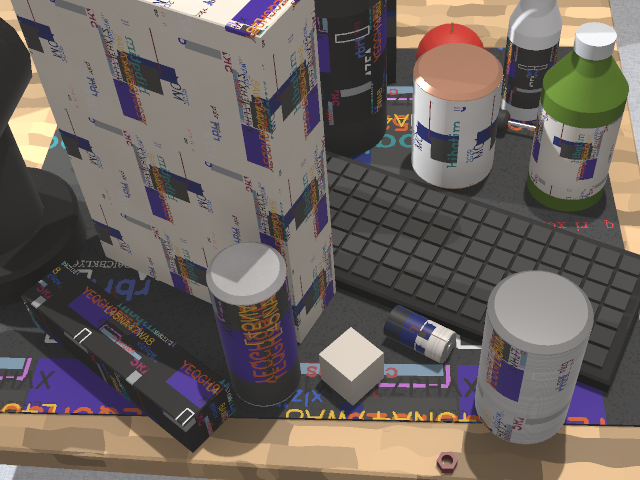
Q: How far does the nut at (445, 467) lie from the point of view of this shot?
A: About 62.9 centimetres.
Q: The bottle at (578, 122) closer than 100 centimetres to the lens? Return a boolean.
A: True
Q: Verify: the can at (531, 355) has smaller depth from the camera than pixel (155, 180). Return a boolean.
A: True
